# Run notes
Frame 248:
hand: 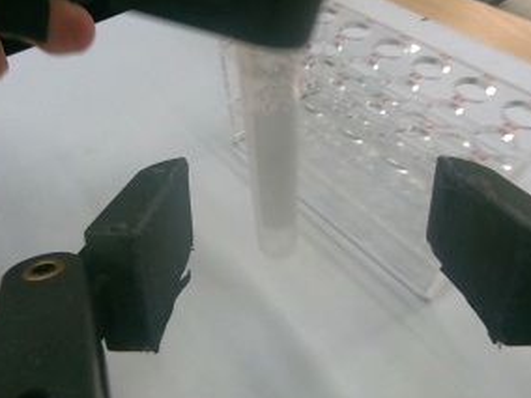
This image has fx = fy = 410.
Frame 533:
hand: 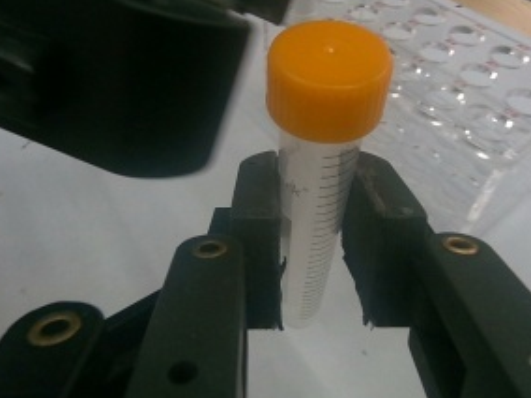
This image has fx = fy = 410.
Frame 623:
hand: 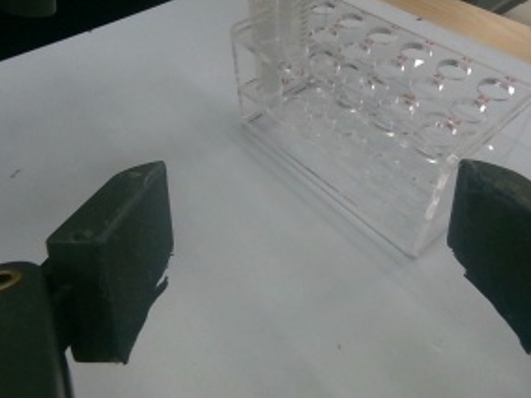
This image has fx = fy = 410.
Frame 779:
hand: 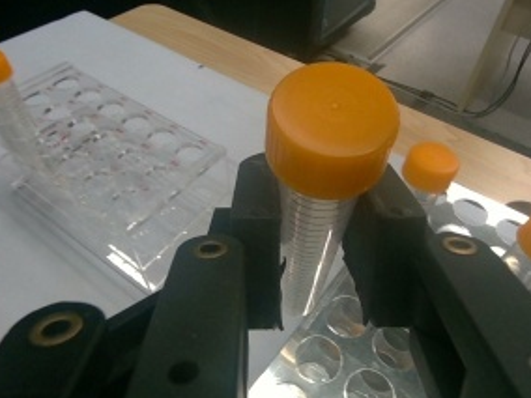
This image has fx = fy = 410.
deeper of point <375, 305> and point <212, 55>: point <212, 55>
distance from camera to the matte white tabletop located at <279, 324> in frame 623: 20 centimeters
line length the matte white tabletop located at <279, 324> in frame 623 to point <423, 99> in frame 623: 13 centimeters
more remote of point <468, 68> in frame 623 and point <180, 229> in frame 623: point <180, 229> in frame 623
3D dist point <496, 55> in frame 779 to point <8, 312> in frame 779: 162 centimeters
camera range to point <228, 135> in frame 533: 26 centimeters
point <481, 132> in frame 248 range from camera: 16 centimeters
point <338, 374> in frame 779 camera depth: 16 centimeters
